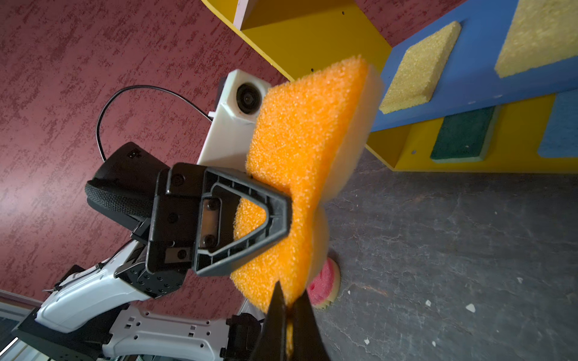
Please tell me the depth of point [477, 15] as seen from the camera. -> It's about 273 mm away.
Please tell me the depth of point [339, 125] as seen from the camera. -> It's about 79 mm away.
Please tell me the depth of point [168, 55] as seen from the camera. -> It's about 611 mm away.
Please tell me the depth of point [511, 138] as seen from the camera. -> It's about 287 mm away.
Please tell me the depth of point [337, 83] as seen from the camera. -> It's about 83 mm away.
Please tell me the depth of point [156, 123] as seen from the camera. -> It's about 608 mm away.
